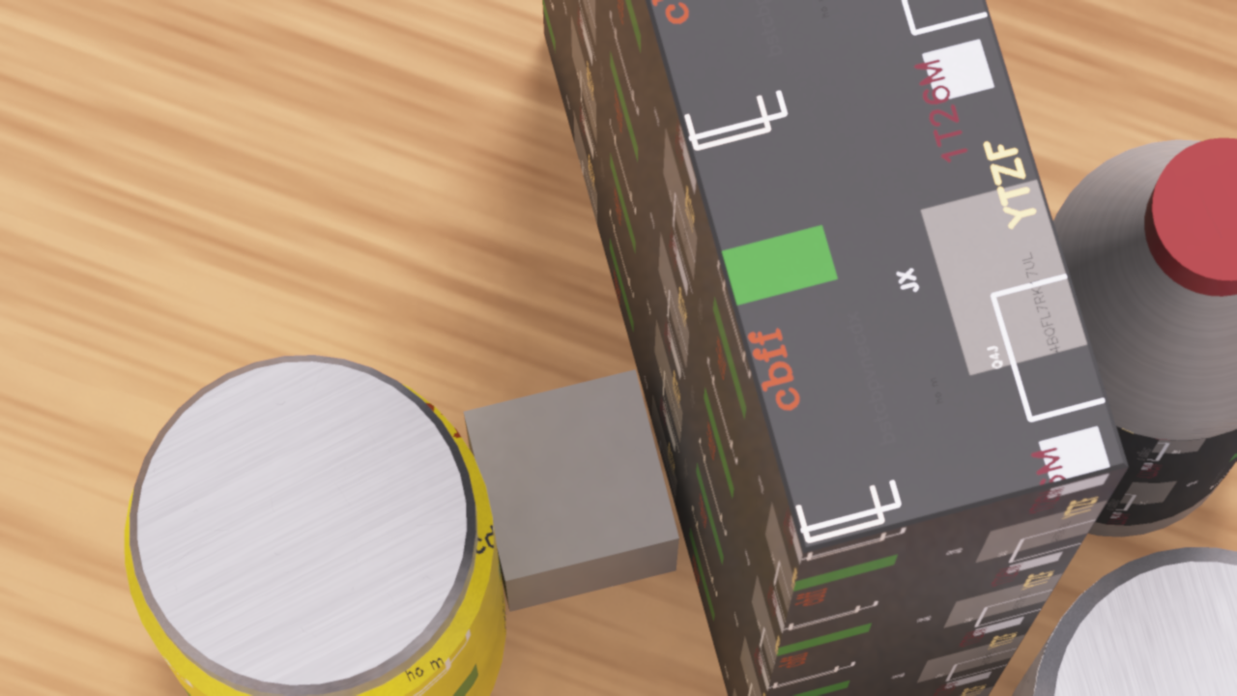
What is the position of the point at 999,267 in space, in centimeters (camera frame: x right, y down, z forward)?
(6.7, -1.4, 70.7)

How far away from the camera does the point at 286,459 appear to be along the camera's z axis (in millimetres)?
847

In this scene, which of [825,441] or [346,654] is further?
[346,654]

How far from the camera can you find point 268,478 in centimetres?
84.6

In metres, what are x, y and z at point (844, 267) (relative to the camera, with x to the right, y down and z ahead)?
(0.040, -0.014, 0.707)

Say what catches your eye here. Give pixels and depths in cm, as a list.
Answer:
- cube (574, 490): 94.2 cm

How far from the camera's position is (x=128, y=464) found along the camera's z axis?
3.235 feet

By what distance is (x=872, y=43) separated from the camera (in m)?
0.72

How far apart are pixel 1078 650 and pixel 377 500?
0.15 m

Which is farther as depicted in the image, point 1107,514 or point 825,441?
point 1107,514

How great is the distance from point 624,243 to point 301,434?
0.360 feet

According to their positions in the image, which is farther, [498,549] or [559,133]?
[559,133]

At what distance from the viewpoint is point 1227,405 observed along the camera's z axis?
2.799ft

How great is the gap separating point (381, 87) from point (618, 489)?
0.439ft

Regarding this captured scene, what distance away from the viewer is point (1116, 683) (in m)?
0.86

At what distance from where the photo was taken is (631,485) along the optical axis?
0.94m

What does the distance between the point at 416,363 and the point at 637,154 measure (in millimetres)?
183

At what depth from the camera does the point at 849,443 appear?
0.70 meters
